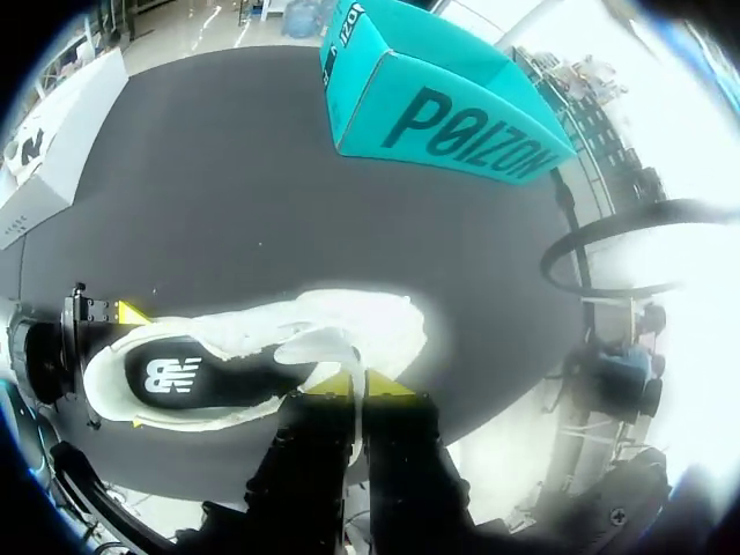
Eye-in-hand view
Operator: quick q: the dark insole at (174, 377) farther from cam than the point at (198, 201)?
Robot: Nope.
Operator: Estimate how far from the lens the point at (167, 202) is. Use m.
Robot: 0.198 metres.
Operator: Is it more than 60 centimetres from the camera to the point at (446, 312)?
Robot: Nope.
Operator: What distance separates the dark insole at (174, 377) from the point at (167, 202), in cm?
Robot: 18.6 centimetres.
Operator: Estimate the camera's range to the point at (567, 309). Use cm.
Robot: 42.1 centimetres.
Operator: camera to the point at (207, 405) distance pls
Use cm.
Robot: 15.9 centimetres.
